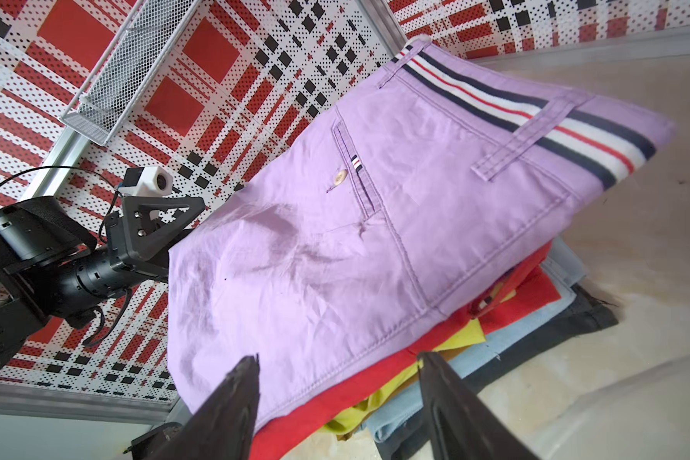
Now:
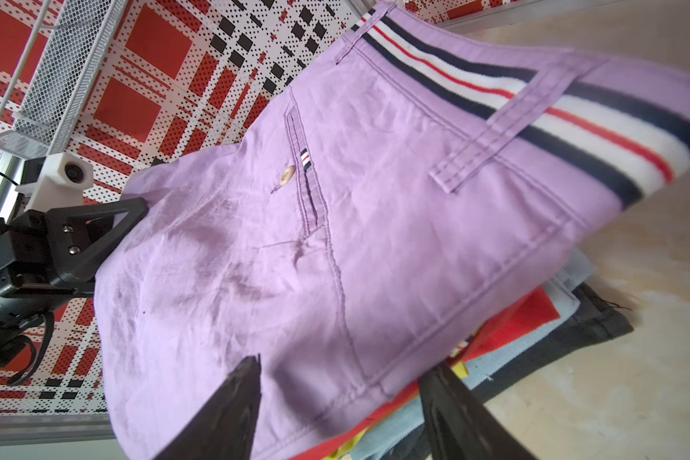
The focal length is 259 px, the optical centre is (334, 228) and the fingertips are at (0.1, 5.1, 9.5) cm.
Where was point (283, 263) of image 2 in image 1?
[349, 237]
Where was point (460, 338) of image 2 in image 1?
[497, 273]
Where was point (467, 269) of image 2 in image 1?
[502, 227]
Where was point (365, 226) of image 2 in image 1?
[419, 205]
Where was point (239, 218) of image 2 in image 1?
[301, 215]
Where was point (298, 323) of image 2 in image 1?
[367, 273]
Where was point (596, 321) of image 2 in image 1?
[588, 314]
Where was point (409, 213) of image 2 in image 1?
[456, 195]
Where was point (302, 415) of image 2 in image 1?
[375, 333]
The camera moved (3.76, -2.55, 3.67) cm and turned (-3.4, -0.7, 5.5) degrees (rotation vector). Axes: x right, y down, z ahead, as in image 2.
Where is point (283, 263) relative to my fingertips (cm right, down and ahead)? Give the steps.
Match in image 1: (349, 237)
Lens distortion: small
With the camera's turn undone = (349, 237) rotated by (3.4, 0.7, -5.5) degrees = (352, 220)
Parallax in x = 352 - 283 = 69 px
Pixels from centre = 352 - 334 = 18 px
Depth = (focal length * move right - pixels from centre * move ahead) / parallax = (259 * 3.76 - 18 * 3.67) / 69 = (973.84 - 66.06) / 69 = 907.78 / 69 = 13.2 cm
Right of the camera = (x - centre x) * depth / focal length = (283 - 334) * 13.2 / 259 = -2.6 cm
Down from the camera = (y - centre y) * depth / focal length = (263 - 228) * 13.2 / 259 = 1.8 cm
From the fingertips = (right, down, depth) - fingertips = (-2.6, 1.8, 13.2) - (0.1, 5.1, 9.5) = (-2.7, -3.3, 3.7) cm
Between the fingers? no
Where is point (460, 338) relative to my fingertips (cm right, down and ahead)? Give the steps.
Match in image 1: (497, 273)
Lens distortion: small
With the camera's turn undone = (497, 273) rotated by (3.4, 0.7, -5.5) degrees = (503, 242)
Parallax in y = 242 - 338 = -96 px
Pixels from centre = 242 - 228 = 14 px
Depth = (focal length * move down - pixels from centre * move ahead) / parallax = (259 * (-2.55) - 14 * 3.67) / (-96) = (-660.45 - 51.38) / (-96) = -711.83 / (-96) = 7.4 cm
Right of the camera ~ 3.6 cm
Down from the camera ~ 2.9 cm
From the fingertips = (right, down, depth) - fingertips = (3.6, 2.9, 7.4) - (0.1, 5.1, 9.5) = (3.5, -2.2, -2.1) cm
Between the fingers? no
